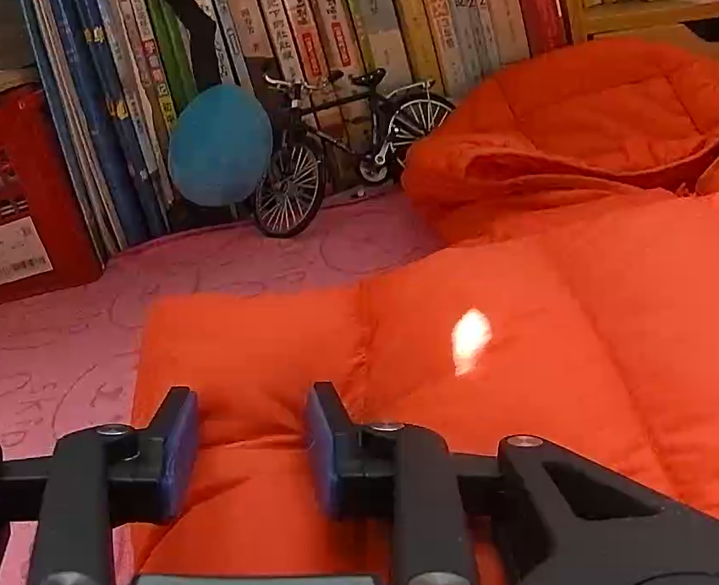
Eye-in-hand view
From where the picture was taken, point (490, 493) is about 3.8 inches away.
From where the picture was taken, point (467, 467) is about 3.9 inches away.
From where the picture was taken, point (107, 332) is about 13.1 inches away.
